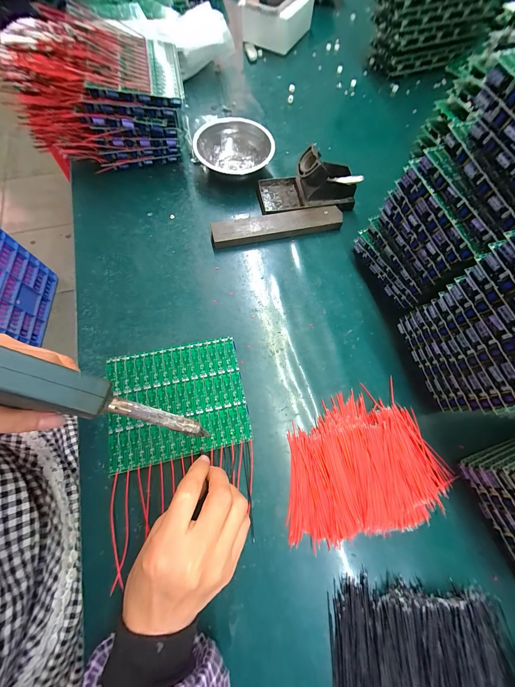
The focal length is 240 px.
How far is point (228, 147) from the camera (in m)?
0.391
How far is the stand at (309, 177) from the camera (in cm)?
38.0
